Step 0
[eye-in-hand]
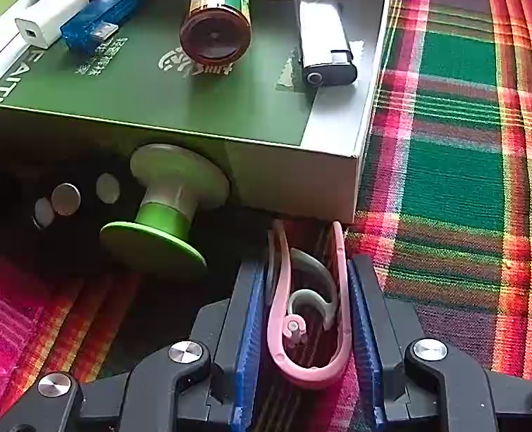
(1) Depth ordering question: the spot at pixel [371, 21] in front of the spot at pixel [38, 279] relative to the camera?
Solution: no
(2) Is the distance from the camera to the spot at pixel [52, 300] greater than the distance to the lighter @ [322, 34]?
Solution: no
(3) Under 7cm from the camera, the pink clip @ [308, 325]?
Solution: no
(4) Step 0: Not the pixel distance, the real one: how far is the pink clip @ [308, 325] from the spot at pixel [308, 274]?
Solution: 1.6cm
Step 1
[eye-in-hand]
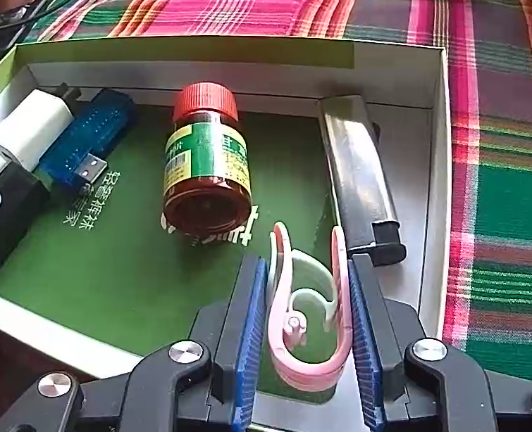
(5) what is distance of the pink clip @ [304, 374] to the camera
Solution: 10.7cm
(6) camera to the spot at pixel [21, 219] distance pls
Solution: 17.0cm
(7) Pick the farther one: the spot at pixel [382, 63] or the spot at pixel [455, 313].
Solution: the spot at pixel [382, 63]
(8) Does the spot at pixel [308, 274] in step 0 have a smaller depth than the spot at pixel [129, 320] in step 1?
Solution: yes
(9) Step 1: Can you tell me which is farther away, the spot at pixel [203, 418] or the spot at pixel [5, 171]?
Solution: the spot at pixel [5, 171]
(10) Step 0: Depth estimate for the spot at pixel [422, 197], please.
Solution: 14.2cm
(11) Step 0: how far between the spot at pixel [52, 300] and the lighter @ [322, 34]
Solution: 15.5cm
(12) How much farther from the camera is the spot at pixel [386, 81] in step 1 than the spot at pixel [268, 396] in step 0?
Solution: 5.8cm
